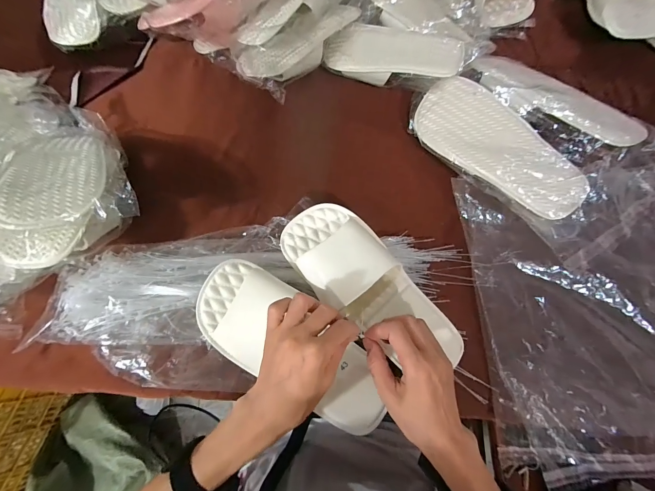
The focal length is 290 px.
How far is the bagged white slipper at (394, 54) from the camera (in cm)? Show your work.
Edge pixels: (324, 46), (465, 54)
Real size across the line of sight: about 24.1 cm
Size in the image = sqrt((465 - 324)^2 + (54 - 46)^2) = 141 px
Distance = focal length * real size / size in the image = 290 * 24.1 / 141 = 49.6 cm
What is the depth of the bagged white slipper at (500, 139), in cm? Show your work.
Edge pixels: (422, 97), (585, 197)
Real size across the line of sight: about 29.3 cm
Size in the image = sqrt((585 - 422)^2 + (197 - 97)^2) = 191 px
Distance = focal length * real size / size in the image = 290 * 29.3 / 191 = 44.5 cm
